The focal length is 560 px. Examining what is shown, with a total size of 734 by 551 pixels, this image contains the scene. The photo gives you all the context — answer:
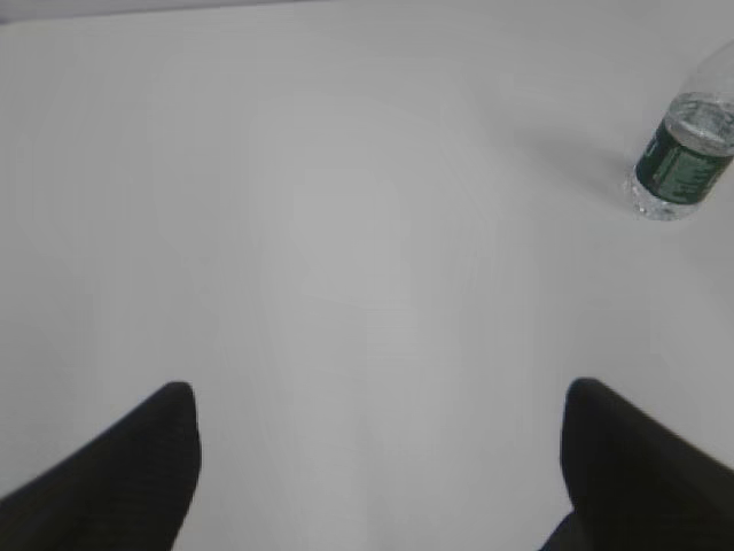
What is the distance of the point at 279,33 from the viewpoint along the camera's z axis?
1.951 feet

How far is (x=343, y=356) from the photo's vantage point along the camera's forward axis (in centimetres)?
37.6

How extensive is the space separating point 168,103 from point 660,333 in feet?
1.482

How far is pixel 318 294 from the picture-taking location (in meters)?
0.404

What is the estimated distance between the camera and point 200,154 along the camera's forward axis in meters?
0.487

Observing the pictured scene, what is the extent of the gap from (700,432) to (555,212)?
0.608ft

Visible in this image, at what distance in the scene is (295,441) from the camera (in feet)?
1.122

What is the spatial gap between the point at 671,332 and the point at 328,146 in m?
0.304

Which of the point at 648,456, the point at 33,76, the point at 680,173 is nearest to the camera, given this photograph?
the point at 648,456

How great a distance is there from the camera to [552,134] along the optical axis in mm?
511

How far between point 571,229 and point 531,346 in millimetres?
115

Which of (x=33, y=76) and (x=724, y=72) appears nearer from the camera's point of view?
(x=724, y=72)

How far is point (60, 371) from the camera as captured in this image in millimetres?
365

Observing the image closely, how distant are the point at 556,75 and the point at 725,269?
24.7 centimetres

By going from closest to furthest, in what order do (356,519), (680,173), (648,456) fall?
(648,456) < (356,519) < (680,173)

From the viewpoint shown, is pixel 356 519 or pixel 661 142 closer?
pixel 356 519

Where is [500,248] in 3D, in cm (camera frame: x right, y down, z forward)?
(10.2, -0.6, 43.3)

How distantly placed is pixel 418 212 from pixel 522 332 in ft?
0.414

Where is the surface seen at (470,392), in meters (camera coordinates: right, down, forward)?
(0.067, 0.087, 0.363)

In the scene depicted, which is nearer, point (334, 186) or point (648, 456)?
point (648, 456)

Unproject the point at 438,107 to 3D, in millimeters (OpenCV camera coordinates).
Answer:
(67, -140, 530)

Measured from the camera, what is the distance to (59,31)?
58.5cm

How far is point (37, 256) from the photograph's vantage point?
418 mm
